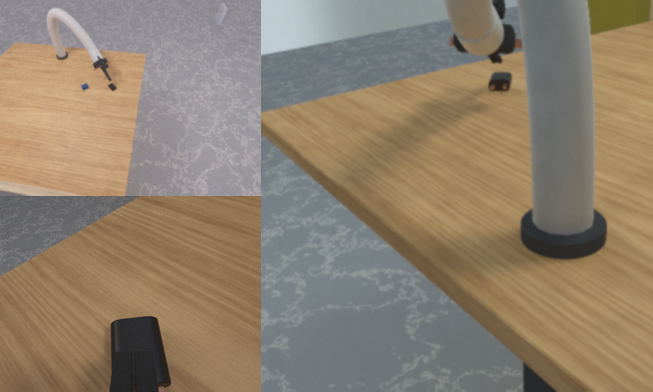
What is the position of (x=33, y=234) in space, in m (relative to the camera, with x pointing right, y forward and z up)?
(-1.044, 1.831, 0.644)

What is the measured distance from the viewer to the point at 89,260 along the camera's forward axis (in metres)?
0.21

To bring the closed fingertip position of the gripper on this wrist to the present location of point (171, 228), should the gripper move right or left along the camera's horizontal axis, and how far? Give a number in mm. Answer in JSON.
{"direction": "right", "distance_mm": 58}

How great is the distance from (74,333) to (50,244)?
1.80 metres

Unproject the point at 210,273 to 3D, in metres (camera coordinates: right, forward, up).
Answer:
(0.087, 0.186, 0.022)

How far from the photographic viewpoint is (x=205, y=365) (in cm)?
13.0

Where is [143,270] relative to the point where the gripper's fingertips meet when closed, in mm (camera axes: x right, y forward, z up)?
(13, 111, 58)

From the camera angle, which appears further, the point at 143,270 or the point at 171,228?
the point at 171,228

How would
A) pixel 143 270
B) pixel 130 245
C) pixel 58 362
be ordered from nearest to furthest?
1. pixel 58 362
2. pixel 143 270
3. pixel 130 245

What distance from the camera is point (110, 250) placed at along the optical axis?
220 millimetres

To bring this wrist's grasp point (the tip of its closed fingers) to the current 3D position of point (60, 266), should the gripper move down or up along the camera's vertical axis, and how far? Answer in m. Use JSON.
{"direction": "up", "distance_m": 0.065}

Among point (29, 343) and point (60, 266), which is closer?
point (29, 343)

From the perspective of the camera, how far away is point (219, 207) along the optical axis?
26.9 cm

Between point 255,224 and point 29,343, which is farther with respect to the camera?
point 255,224

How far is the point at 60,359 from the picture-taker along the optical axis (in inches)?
5.47

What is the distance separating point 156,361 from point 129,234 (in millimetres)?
180

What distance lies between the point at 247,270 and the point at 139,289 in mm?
120

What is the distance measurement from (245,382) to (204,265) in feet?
0.39

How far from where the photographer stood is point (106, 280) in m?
0.19

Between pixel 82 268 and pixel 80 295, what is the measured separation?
0.133 ft

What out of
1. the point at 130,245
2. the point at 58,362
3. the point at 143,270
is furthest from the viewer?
the point at 130,245

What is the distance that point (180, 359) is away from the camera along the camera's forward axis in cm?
13.4

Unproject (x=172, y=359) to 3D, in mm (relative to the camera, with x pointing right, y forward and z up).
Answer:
(33, 134, -51)

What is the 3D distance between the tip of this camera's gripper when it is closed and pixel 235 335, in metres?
0.10

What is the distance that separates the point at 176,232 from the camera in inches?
9.27

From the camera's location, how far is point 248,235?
0.22 m

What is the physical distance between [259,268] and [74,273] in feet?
0.68
